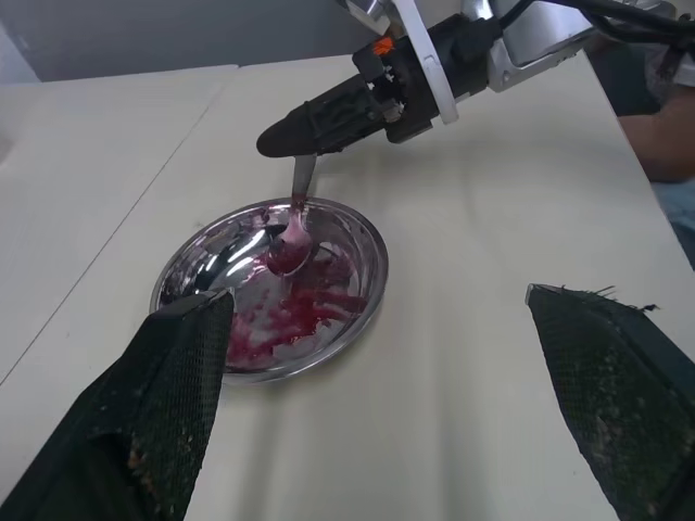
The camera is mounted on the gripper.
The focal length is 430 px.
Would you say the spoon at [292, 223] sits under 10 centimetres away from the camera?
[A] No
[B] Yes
A
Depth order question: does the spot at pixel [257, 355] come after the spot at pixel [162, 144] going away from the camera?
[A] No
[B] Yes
A
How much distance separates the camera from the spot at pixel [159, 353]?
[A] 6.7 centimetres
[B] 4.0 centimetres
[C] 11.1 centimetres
A
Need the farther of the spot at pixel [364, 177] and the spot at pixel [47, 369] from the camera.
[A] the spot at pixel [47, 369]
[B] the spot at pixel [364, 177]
B
